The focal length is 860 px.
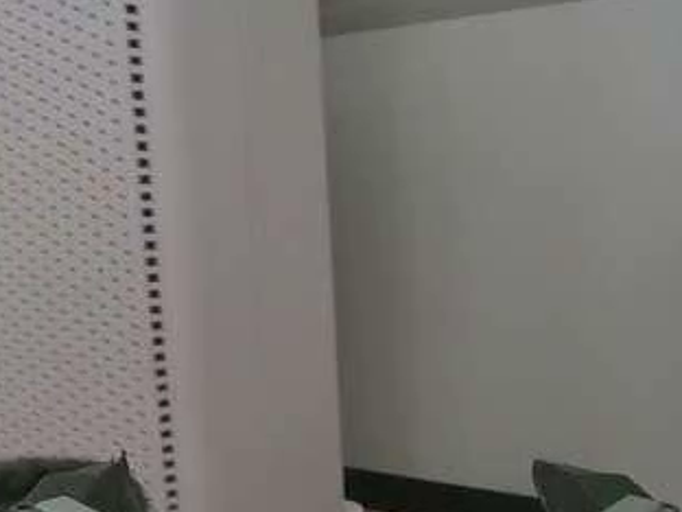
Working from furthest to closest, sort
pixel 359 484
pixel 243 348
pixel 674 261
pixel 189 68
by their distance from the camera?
pixel 359 484, pixel 674 261, pixel 243 348, pixel 189 68

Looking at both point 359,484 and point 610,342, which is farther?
point 359,484

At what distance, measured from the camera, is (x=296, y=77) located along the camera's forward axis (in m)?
0.888

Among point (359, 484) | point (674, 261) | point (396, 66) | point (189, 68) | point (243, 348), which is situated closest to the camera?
point (189, 68)

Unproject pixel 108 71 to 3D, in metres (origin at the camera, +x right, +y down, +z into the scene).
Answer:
(-0.197, -0.155, 0.712)

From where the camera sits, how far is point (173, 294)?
0.729 meters

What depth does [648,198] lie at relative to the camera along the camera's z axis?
3.386 ft

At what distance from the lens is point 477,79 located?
1.110 m

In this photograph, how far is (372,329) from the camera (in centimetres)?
123.5

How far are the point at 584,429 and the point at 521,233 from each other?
26.5 centimetres

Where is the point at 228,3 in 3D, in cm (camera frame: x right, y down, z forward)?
(-10.3, -22.8, 77.3)

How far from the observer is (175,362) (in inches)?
28.96

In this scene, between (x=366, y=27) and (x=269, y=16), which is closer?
(x=269, y=16)

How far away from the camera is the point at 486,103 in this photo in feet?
3.641

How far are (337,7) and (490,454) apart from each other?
648mm

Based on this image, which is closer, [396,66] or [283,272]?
[283,272]

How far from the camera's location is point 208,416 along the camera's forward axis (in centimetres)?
75.4

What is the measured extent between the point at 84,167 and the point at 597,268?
640mm

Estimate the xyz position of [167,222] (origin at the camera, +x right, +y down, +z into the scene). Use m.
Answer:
(-0.149, -0.029, 0.721)

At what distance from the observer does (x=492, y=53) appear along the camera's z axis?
3.595 feet

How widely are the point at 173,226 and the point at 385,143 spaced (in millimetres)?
521

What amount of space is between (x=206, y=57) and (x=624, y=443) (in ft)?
2.331

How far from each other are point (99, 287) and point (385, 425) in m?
0.611
